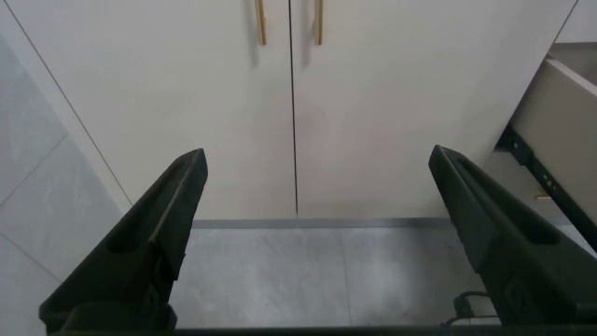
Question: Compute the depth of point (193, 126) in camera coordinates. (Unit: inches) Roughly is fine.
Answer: The camera is 22 in from point (193, 126).

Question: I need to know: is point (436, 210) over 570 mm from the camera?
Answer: Yes

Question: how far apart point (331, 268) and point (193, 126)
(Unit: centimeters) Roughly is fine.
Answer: I get 49 cm.

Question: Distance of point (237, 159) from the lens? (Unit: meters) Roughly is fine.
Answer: The depth is 0.63 m.

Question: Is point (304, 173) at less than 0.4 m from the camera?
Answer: No

